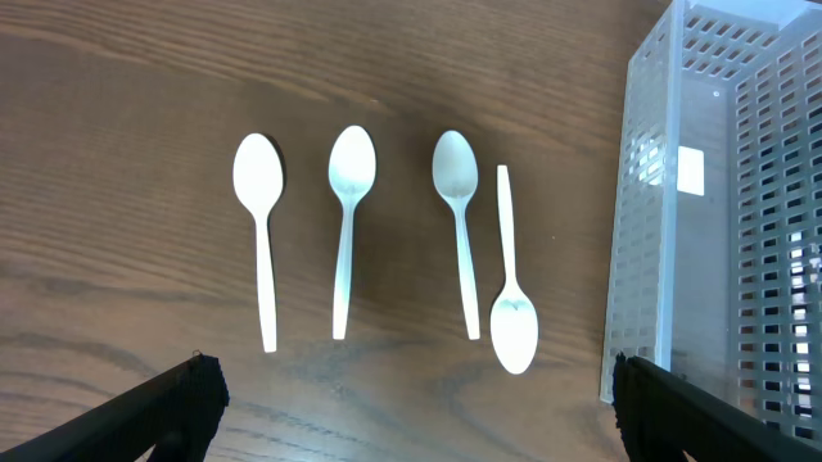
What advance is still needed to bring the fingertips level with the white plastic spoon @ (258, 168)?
About 24.6 cm
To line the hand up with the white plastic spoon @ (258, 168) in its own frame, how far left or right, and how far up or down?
Left 12.3 cm, down 2.8 cm
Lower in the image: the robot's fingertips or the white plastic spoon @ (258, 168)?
The robot's fingertips
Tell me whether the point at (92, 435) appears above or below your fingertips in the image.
Below
